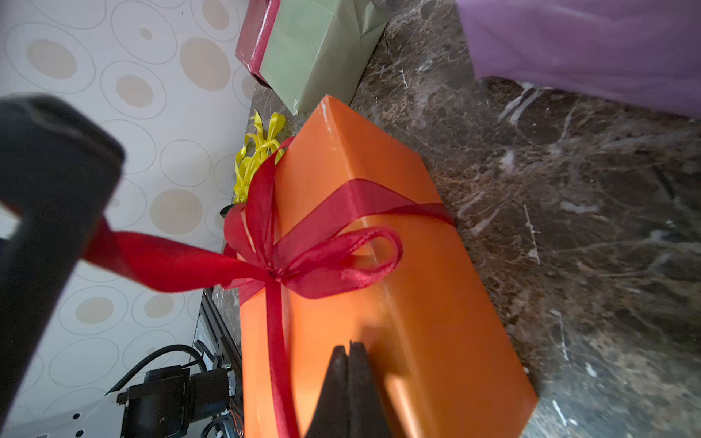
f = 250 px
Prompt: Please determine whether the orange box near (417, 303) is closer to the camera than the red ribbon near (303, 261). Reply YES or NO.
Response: YES

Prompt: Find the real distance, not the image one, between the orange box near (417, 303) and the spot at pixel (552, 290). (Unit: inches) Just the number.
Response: 3.8

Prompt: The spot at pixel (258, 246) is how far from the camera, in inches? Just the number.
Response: 5.9

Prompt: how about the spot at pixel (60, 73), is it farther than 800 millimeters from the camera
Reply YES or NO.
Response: NO

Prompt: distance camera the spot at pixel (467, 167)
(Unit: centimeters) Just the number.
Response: 18.6

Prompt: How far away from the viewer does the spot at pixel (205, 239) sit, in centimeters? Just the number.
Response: 64.5

